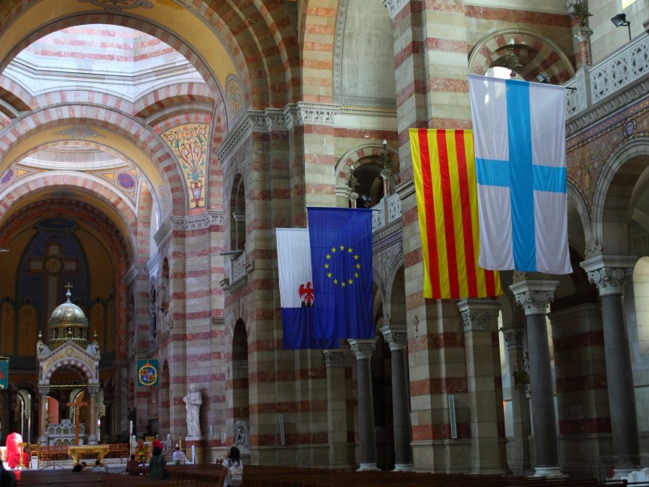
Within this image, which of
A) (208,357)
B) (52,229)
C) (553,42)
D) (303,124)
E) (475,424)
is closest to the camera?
(475,424)

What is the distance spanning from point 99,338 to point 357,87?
3452 cm

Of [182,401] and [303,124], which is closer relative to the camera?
[303,124]

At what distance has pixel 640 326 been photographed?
19572 mm

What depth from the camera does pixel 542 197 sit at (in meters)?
12.5

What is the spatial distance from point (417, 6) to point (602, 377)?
326 inches

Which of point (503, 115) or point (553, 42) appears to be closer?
point (503, 115)

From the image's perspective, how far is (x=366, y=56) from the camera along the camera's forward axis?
75.9ft

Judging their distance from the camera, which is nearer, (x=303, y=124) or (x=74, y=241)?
(x=303, y=124)

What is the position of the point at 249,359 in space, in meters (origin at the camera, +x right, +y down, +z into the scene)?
(-1.93, 3.01, 23.00)

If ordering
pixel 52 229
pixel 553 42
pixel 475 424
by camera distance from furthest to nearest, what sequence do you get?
pixel 52 229, pixel 553 42, pixel 475 424

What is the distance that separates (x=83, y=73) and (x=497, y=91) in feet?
83.7

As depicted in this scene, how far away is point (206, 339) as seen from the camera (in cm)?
3422

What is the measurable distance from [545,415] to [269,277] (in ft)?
31.2

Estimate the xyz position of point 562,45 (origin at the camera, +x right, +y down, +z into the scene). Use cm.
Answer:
(501, -417, 1868)

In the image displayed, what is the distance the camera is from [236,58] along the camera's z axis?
24082 millimetres

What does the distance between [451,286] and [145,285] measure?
32076mm

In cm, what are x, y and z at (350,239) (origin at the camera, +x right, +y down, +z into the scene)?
(55, -8, 1851)

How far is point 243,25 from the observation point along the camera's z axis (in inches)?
937

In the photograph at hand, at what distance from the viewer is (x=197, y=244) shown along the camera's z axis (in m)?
34.9

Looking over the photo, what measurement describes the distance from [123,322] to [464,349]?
115ft

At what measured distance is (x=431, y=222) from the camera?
13.9 meters

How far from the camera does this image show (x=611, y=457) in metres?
16.6
